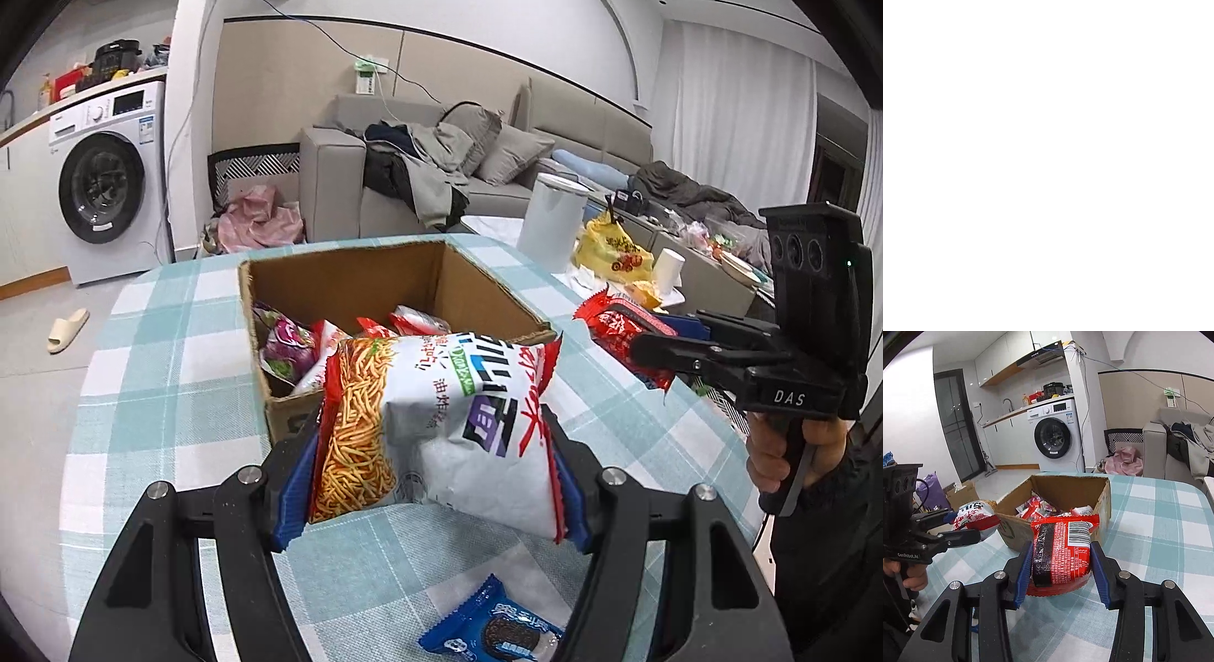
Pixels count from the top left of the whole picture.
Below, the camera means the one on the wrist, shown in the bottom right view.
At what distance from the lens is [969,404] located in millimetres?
2575

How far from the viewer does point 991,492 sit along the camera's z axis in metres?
2.275

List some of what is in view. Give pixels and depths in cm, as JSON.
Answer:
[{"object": "red snack packet", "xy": [1062, 550], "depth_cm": 10.7}]

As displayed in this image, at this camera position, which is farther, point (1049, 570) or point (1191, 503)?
point (1191, 503)

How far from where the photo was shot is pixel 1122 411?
2.110m

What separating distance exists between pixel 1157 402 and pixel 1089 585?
2.713 m

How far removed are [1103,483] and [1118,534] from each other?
0.120 m

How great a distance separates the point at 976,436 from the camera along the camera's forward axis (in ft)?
9.563

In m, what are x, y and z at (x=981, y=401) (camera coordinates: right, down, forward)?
(-1.534, -2.140, 2.778)

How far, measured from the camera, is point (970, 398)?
2.535m

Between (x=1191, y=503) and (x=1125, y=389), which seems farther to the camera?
(x=1125, y=389)

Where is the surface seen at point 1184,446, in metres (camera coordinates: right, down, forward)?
(1.099, -0.448, 0.874)

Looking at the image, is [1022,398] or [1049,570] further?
[1022,398]

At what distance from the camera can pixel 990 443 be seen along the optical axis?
305.6 centimetres

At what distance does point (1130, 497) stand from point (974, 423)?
3371mm

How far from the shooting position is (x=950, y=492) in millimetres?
1571

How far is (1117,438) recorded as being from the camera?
2.164 m

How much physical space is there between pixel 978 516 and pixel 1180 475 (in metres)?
1.479
